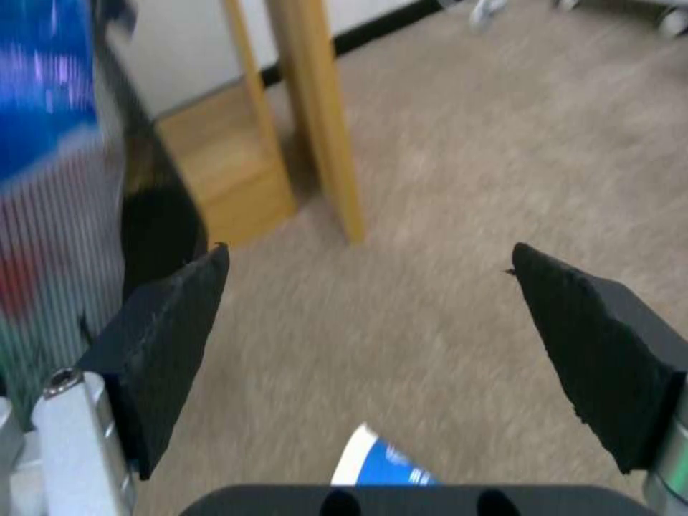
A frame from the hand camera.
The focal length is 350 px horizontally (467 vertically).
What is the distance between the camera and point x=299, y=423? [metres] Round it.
0.42 metres
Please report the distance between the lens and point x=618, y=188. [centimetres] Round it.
55 centimetres
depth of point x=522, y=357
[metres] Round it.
0.43 metres
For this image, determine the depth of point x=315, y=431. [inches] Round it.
16 inches
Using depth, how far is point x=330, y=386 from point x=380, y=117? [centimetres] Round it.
55 centimetres
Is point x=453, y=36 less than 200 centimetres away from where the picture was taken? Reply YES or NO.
YES
